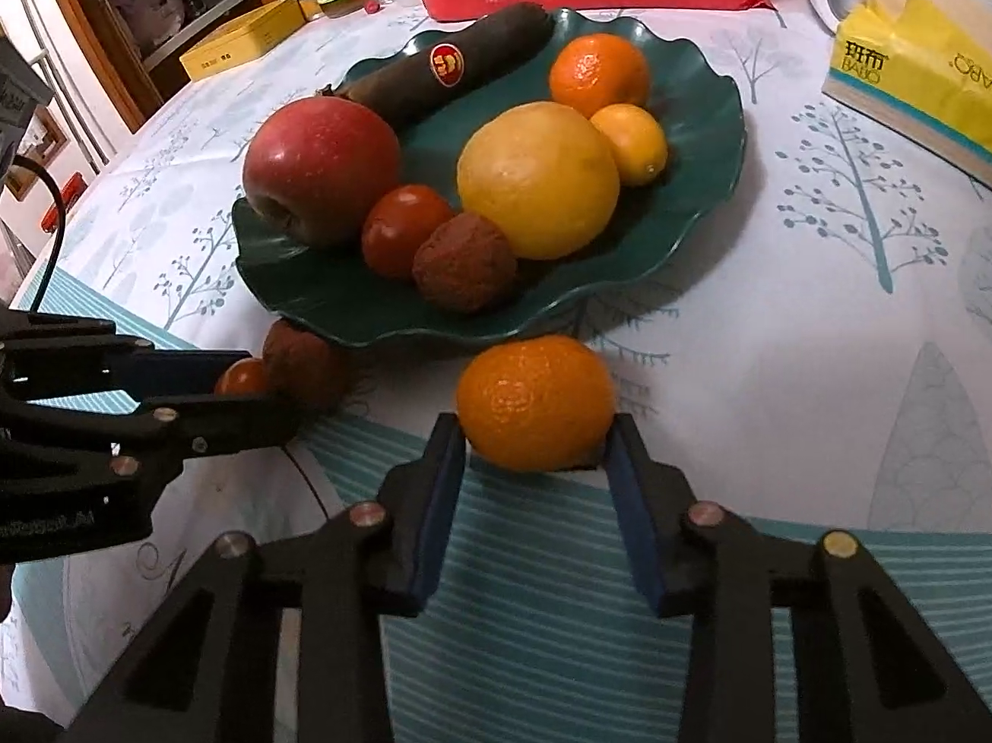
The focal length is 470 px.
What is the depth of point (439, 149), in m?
0.213
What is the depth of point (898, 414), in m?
0.112
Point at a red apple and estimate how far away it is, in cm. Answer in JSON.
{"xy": [323, 160], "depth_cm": 14.4}
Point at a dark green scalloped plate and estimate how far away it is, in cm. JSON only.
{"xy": [323, 291], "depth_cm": 16.2}
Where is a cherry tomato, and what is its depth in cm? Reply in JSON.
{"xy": [403, 219], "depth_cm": 15.2}
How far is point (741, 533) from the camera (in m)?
0.069
